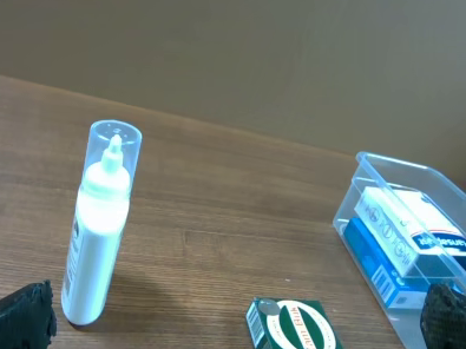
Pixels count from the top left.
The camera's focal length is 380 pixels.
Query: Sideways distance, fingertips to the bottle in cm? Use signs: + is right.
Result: -7.9
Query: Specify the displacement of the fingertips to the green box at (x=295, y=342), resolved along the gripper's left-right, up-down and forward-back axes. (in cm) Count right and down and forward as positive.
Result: 4.0, 16.4, 12.2
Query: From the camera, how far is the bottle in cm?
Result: 21.8
